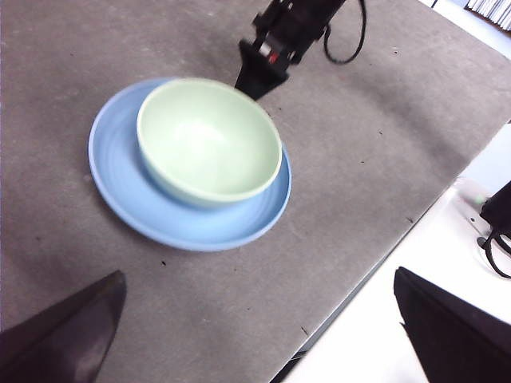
- How big is the gap between the gripper tips and the green bowl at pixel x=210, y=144 (meters)? Tell me briefly.
- Looks like 0.314 metres.
- Does the blue plate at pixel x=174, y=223 lie left or right of the jaws? Tell me briefly.
- Going by the photo, left.
- How far must the end effector move forward until its tips are level with the blue plate (meters)? Tell me briefly.
- 0.228 metres from the fingertips.
